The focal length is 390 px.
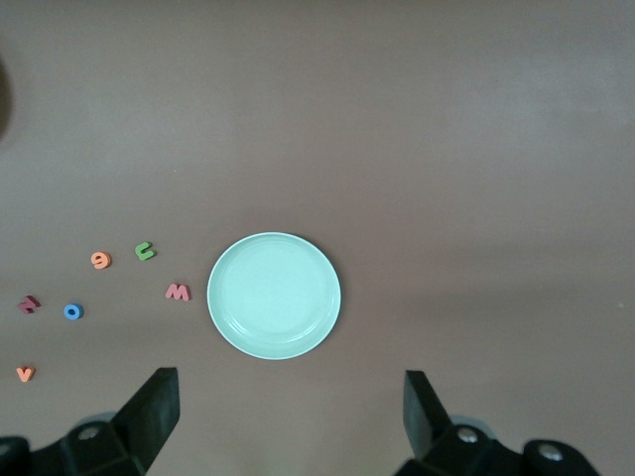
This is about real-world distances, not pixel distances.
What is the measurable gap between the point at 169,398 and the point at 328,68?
1.642ft

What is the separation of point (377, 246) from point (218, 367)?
0.320 m

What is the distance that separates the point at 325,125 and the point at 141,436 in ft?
1.612

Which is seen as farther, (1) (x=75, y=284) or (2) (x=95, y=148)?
(1) (x=75, y=284)

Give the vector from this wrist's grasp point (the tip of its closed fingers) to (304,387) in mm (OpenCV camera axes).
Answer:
(-15, 180, 457)

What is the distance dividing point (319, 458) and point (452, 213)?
0.460 metres

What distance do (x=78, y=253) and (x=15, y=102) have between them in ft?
0.760

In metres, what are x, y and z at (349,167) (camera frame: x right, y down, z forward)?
(0.043, -0.105, 0.560)

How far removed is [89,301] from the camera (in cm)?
60.1

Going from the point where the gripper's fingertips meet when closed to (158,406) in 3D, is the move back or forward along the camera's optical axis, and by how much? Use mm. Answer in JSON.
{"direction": "back", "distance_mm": 35}

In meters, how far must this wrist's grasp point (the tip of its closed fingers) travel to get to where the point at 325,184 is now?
0.425

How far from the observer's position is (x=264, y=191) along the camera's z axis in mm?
567

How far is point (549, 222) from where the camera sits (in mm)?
570

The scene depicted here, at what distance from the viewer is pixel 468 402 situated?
2.038 ft

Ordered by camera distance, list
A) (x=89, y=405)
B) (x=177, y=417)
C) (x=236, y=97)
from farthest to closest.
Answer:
(x=89, y=405) → (x=236, y=97) → (x=177, y=417)

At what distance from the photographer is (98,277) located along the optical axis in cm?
59.3

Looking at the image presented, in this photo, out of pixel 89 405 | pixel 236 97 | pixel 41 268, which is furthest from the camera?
pixel 89 405

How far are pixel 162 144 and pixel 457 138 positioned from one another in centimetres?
42.8

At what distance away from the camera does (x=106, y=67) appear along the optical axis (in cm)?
53.8

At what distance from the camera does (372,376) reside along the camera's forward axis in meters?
0.616

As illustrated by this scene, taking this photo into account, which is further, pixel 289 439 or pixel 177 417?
pixel 289 439

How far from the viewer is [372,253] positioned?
1.905ft

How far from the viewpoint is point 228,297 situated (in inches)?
23.10

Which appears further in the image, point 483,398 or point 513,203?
point 483,398

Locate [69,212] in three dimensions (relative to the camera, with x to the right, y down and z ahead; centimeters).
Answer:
(-37.8, -4.1, 57.6)

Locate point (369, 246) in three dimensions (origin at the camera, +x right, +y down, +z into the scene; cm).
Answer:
(7.4, 1.0, 57.9)

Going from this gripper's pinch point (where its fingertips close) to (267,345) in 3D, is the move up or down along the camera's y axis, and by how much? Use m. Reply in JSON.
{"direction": "down", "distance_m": 0.106}
